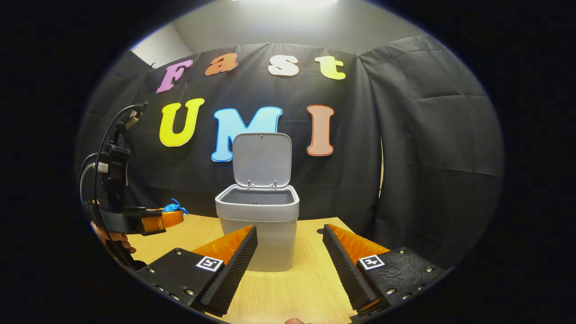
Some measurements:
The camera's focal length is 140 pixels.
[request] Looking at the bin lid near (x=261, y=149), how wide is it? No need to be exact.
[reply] 191 mm
